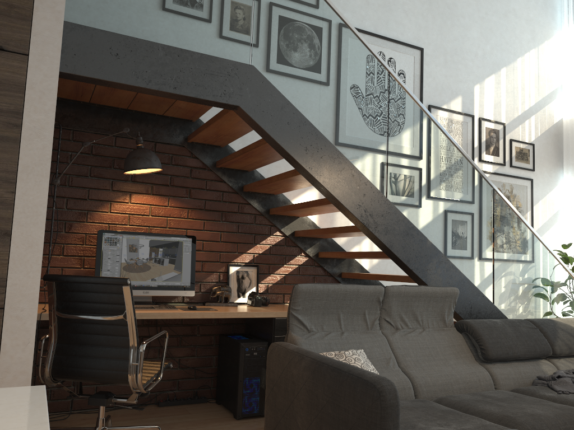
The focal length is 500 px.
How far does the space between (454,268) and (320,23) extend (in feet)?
6.40

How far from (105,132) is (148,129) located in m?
0.32

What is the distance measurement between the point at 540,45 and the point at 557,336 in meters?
4.10

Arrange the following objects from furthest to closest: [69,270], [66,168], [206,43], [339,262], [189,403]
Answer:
[339,262] > [189,403] > [69,270] > [66,168] > [206,43]

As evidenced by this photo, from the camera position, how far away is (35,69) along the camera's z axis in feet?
7.52

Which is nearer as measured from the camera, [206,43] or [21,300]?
[21,300]

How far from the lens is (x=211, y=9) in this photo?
9.61 ft

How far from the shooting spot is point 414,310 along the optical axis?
325 cm

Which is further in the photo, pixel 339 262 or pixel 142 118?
pixel 339 262

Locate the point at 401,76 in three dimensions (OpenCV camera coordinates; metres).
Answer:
(1.16, -1.40, 5.05)

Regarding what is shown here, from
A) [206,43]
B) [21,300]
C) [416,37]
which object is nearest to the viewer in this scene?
[21,300]

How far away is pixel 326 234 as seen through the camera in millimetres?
3974

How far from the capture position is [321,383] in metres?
2.27

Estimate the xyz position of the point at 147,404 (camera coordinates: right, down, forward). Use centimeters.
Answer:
(-105, 142, 373)

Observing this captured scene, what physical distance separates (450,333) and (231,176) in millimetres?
2085

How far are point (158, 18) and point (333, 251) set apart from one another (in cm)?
255

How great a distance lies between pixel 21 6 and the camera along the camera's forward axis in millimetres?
2285

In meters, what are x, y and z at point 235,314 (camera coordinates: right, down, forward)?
(-0.36, 0.69, 3.45)

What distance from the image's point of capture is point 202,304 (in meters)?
3.91

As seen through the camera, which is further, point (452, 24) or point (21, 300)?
point (452, 24)

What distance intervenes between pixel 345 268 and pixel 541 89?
3.60m

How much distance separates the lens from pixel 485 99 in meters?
5.61

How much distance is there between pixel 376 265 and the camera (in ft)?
15.6
